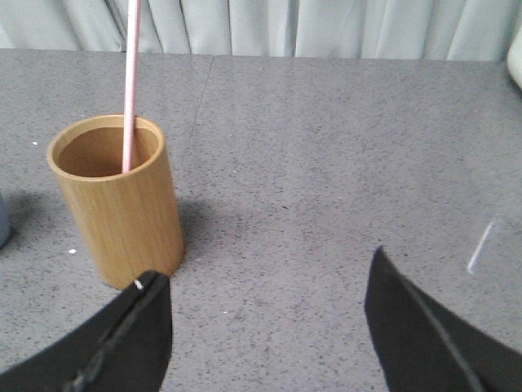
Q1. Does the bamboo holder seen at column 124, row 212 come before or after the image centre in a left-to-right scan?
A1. before

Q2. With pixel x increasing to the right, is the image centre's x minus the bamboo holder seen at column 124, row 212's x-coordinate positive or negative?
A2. positive

